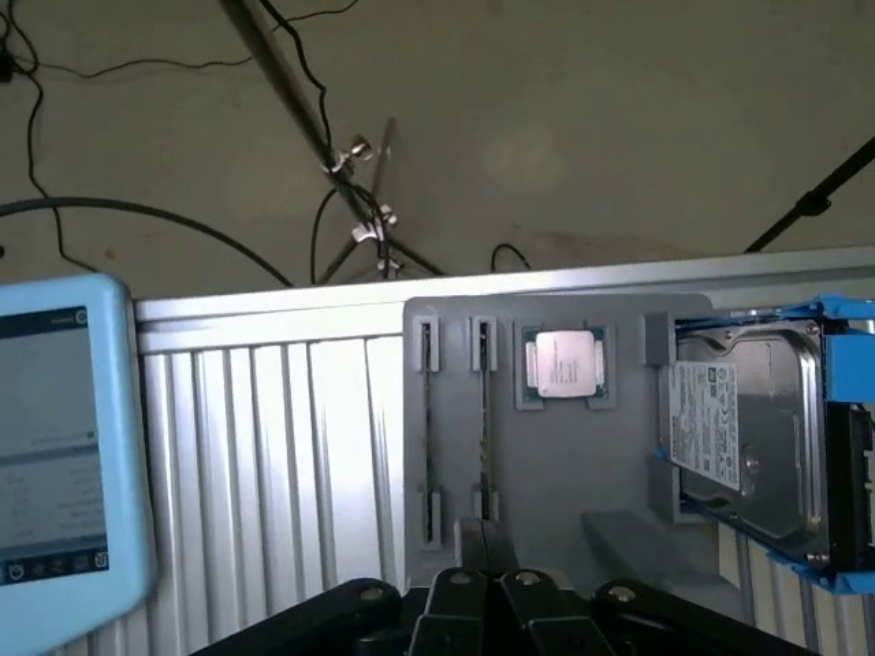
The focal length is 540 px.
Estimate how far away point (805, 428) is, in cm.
21.4
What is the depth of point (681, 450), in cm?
31.8
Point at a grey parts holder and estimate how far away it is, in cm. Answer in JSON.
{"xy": [536, 463], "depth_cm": 35.5}
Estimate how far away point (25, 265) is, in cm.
120.4
